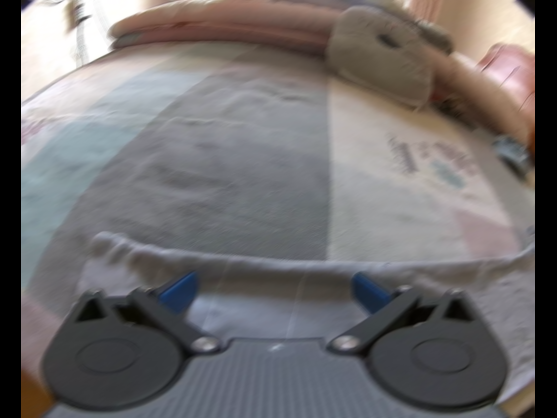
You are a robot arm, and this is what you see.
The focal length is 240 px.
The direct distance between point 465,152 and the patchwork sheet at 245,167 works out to 47.0 cm.
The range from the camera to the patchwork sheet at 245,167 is 22.7 cm.
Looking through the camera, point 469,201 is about 26.5 cm away.
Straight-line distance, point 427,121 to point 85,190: 62.4 cm.
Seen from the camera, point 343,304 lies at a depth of 14.8 cm.
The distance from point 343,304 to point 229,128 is 22.6 cm.
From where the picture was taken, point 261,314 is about 13.9 cm away.
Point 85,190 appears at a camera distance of 18.3 cm.
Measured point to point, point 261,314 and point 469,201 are 32.8 cm apart.
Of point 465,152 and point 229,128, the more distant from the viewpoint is point 465,152.
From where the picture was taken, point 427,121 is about 43.7 cm away.
